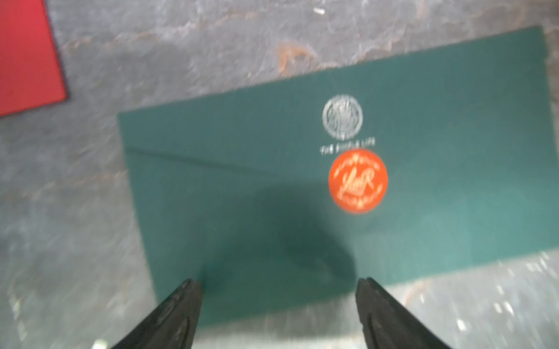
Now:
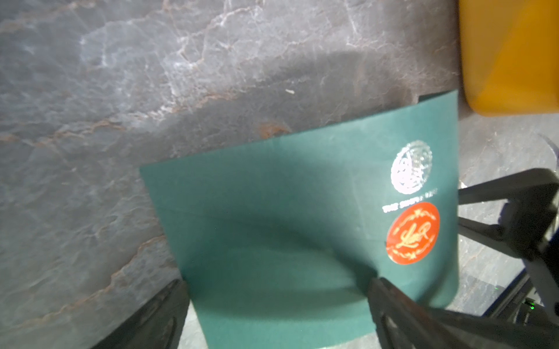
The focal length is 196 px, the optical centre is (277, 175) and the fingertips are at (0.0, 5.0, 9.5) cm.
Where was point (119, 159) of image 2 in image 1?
[149, 64]
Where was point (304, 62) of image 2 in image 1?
out of view
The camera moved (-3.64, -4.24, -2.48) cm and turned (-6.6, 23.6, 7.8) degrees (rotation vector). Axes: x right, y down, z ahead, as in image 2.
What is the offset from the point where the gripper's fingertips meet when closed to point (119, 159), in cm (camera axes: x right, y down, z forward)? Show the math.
Match in image 1: (149, 64)
Lens distortion: small
Corrected for the turn = (149, 64) rotated by (6.6, -23.6, -7.8) degrees = (-83, -9)
Shift in x = -83 - 119 = -202 px
Pixels from centre = -83 - 277 = -360 px
Depth = (focal length · move right - pixels from centre · move ahead) / shift = (196 · (-3.64) - (-360) · (-2.48)) / (-202) = (-713.44 - 892.8) / (-202) = -1606.24 / (-202) = 8.0 cm
Right of the camera = (x - centre x) · depth / focal length = (119 - 277) · 8.0 / 196 = -6.4 cm
Down from the camera = (y - centre y) · depth / focal length = (159 - 175) · 8.0 / 196 = -0.7 cm
From the fingertips = (right, down, depth) - fingertips = (-6.4, -0.7, 8.0) - (0.0, 5.0, 9.5) = (-6.4, -5.7, -1.5) cm
Between the fingers? no
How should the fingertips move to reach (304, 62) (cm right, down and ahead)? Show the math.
Match in image 1: out of view, so can't triangulate
Depth ≈ 11.3 cm
Right of the camera ≈ 1.6 cm
Down from the camera ≈ -6.2 cm
From the fingertips = (right, down, depth) - fingertips = (1.6, -6.2, 11.3) - (0.0, 5.0, 9.5) = (1.6, -11.2, 1.8) cm
Between the fingers? no
